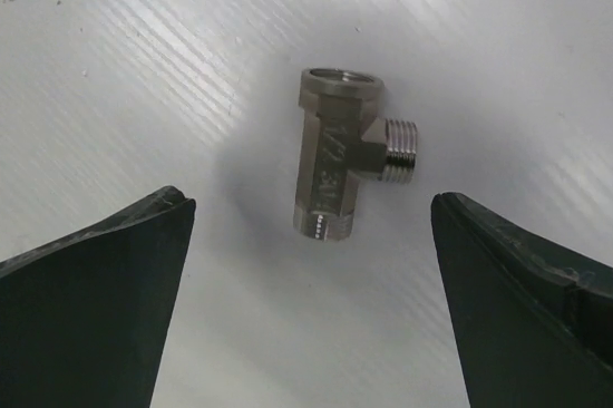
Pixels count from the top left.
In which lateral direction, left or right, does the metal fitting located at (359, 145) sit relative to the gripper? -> right
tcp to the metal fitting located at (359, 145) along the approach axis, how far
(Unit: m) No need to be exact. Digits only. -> 0.01
